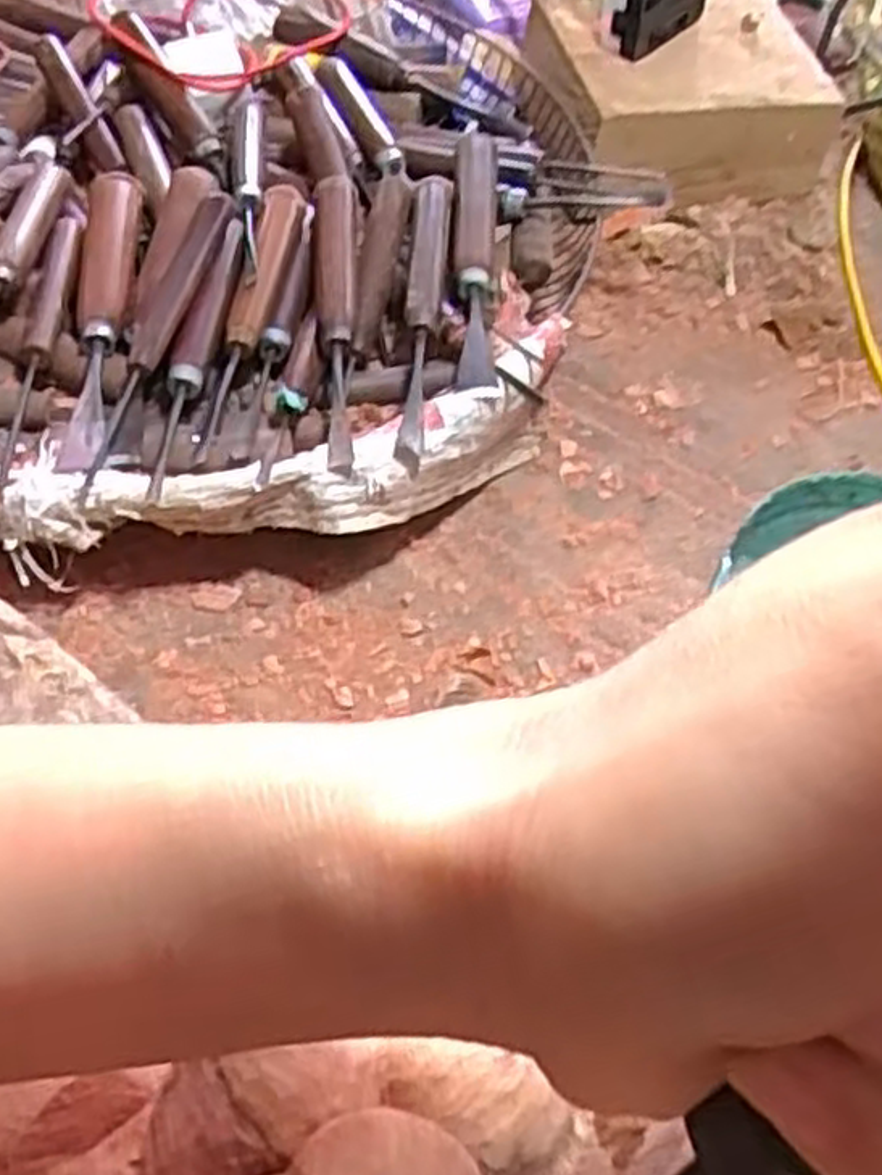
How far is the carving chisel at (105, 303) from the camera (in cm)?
54.4
